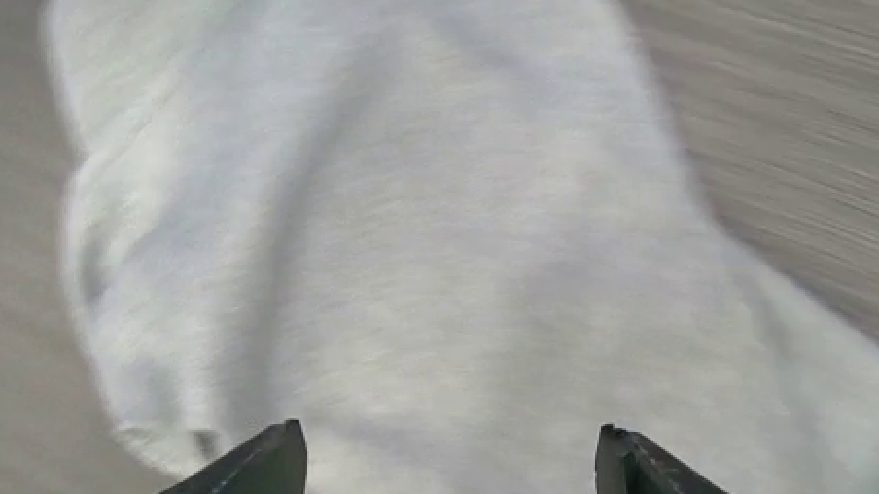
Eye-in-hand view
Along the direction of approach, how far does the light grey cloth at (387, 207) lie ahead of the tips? Roughly 16.5 cm
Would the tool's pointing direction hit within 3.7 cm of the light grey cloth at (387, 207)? No
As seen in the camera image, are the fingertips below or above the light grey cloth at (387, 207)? Below
